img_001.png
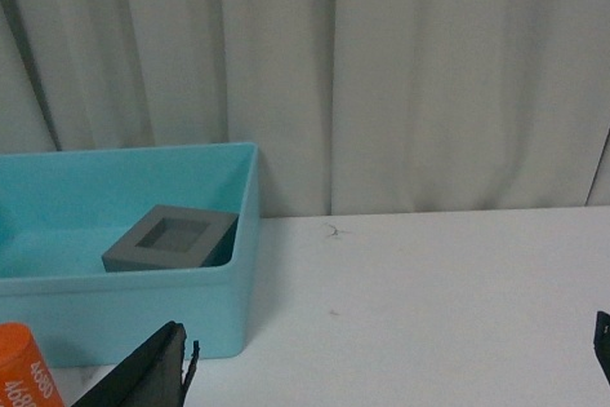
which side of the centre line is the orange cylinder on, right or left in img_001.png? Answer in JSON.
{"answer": "left"}
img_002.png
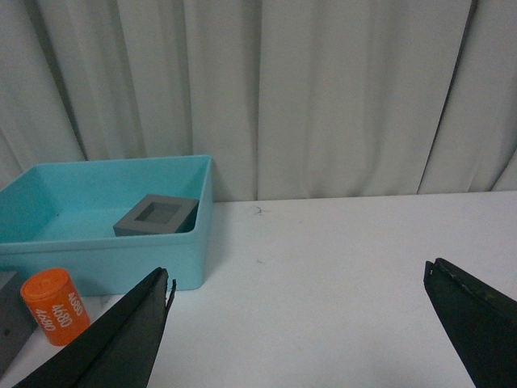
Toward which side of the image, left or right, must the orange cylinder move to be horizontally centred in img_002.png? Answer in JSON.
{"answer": "right"}
